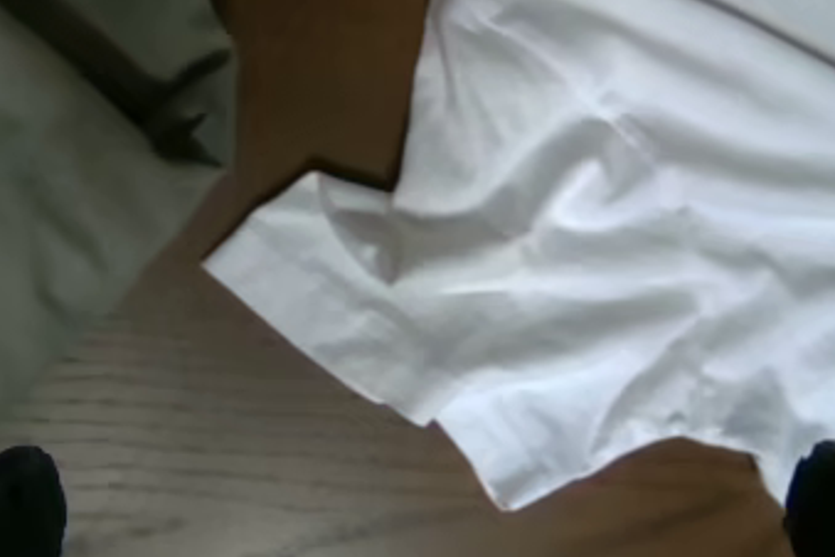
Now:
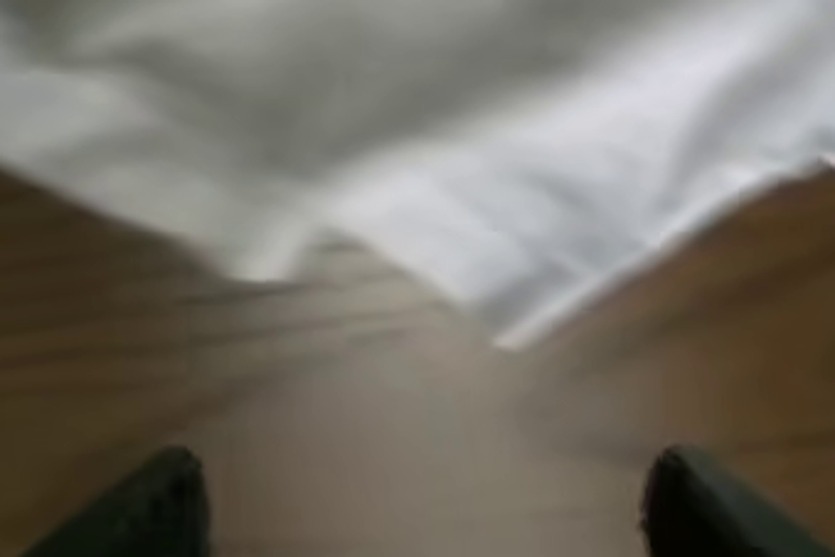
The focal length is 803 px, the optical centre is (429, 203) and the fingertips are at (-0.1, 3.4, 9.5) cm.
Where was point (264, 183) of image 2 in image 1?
[420, 382]
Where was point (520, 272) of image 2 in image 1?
[525, 466]
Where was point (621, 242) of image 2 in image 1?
[579, 461]
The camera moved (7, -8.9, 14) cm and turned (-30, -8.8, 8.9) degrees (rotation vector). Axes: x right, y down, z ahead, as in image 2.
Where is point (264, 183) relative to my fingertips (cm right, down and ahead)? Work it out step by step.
In image 1: (420, 382)
Lens distortion: small
Corrected for the turn = (420, 382) rotated by (30, 8.8, -8.9) degrees = (543, -60)
Disparity in x = 543 − 264 = 279 px
Pixels from centre = 543 − 429 = 114 px
Depth = (focal length × move right − pixels from centre × move ahead) ÷ disparity = (803 × 7 − 114 × 14) ÷ 279 = (5621 − 1596) ÷ 279 = 4025 ÷ 279 = 14.4 cm
Right of the camera = (x − centre x) × depth ÷ focal length = (264 − 429) × 14.4 ÷ 803 = -3.0 cm
Down from the camera = (y − centre y) × depth ÷ focal length = (183 − 203) × 14.4 ÷ 803 = -0.4 cm
Offset = (right, down, depth) − fingertips = (-3.0, -0.4, 14.4) − (-0.1, 3.4, 9.5) = (-2.9, -3.8, 4.9) cm
Between the fingers? no
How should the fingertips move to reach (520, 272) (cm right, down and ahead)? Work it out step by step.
In image 1: (525, 466)
Lens distortion: small
Corrected for the turn = (525, 466) rotated by (30, 8.8, -8.9) degrees = (659, 8)
Disparity in y = 8 − 272 = -264 px
Pixels from centre = 8 − 203 = -195 px
Depth = (focal length × move down − pixels from centre × move ahead) ÷ disparity = (803 × (-8.9) − (-195) × 14) ÷ (-264) = (-7146.7 − (-2730)) ÷ (-264) = -4416.7 ÷ (-264) = 16.7 cm
Right of the camera = (x − centre x) × depth ÷ focal length = (520 − 429) × 16.7 ÷ 803 = 1.9 cm
Down from the camera = (y − centre y) × depth ÷ focal length = (272 − 203) × 16.7 ÷ 803 = 1.4 cm
Offset = (right, down, depth) − fingertips = (1.9, 1.4, 16.7) − (-0.1, 3.4, 9.5) = (2.0, -2.0, 7.2) cm
Between the fingers? no
